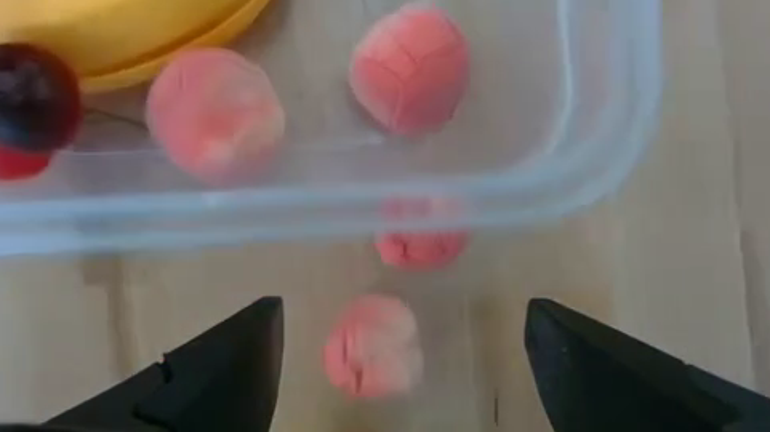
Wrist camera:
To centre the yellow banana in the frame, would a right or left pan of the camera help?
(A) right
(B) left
(B)
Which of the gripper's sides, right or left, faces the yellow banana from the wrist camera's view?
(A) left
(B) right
(A)
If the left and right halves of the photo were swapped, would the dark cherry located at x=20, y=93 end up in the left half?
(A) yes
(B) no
(B)
